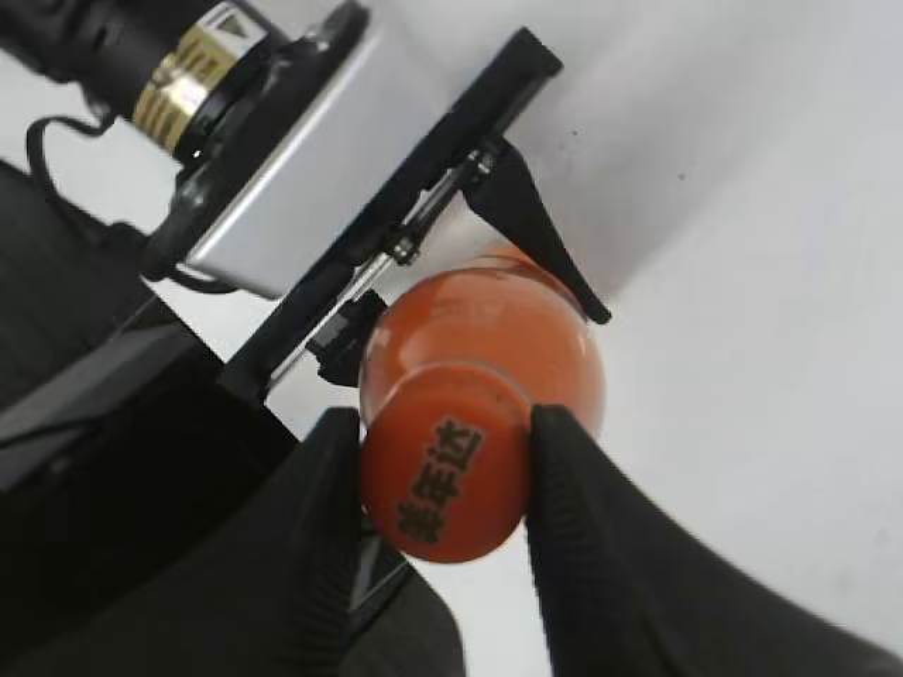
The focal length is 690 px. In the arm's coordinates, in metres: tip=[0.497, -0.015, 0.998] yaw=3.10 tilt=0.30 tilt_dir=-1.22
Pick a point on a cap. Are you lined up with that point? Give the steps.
Cap: at (439, 483)
Spot straight below the gripper: (448, 458)
Offset right in the picture ≈ -0.001 m
Offset up in the picture ≈ -0.001 m
Picture right, in the arm's axes = (cos(yaw), sin(yaw)) = (cos(3.10), sin(3.10)) = (-0.999, 0.042)
Picture up, in the arm's axes = (-sin(yaw), cos(yaw)) = (-0.042, -0.999)
Move = offset right × picture right + offset up × picture up = -0.001 × (-0.999, 0.042) + (-0.001) × (-0.042, -0.999) = (0.001, 0.001) m
New position = tip + move = (0.497, -0.015) + (0.001, 0.001) = (0.498, -0.014) m
Distance to move = √(0.001² + 0.001²) = 0.001 m
Lined up (within 0.02 m)? 0.001 < 0.02, so yes
